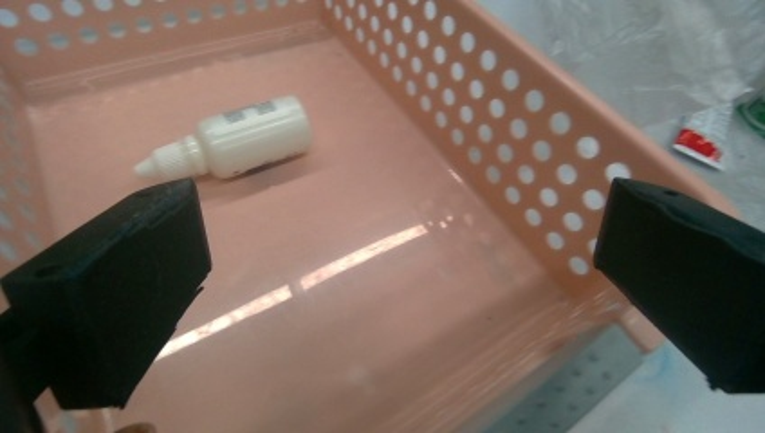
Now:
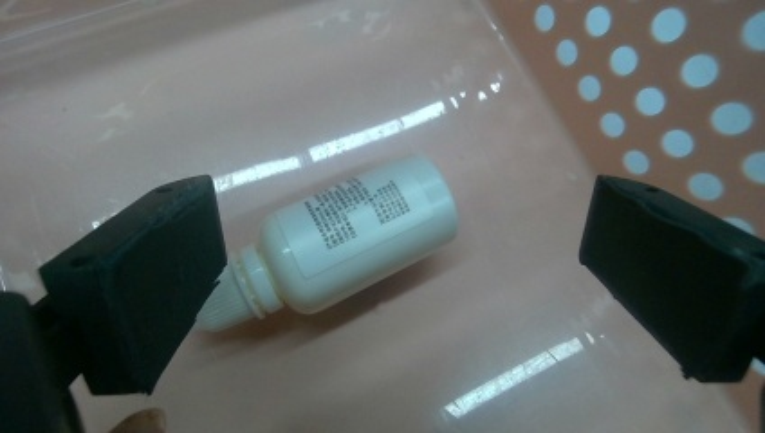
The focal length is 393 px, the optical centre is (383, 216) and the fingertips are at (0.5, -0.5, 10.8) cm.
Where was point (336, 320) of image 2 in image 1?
[243, 194]
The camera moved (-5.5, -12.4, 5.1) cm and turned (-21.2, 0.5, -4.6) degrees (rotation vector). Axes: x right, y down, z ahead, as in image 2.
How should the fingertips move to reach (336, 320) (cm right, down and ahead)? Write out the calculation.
In image 1: (243, 194)
Lens distortion: small
Corrected for the turn = (243, 194) rotated by (21.2, -0.5, 4.6) degrees = (233, 24)
Shift in y = 24 - 320 = -296 px
Pixels from centre = 24 - 216 = -192 px
Depth = (focal length * move down - pixels from centre * move ahead) / shift = (393 * (-12.4) - (-192) * 5.1) / (-296) = (-4873.2 - (-979.2)) / (-296) = -3894 / (-296) = 13.2 cm
Right of the camera = (x - centre x) * depth / focal length = (336 - 383) * 13.2 / 393 = -1.6 cm
Down from the camera = (y - centre y) * depth / focal length = (320 - 216) * 13.2 / 393 = 3.5 cm
Offset = (right, down, depth) - fingertips = (-1.6, 3.5, 13.2) - (0.5, -0.5, 10.8) = (-2.1, 4.0, 2.4) cm
Would the fingertips close on that exact spot? no
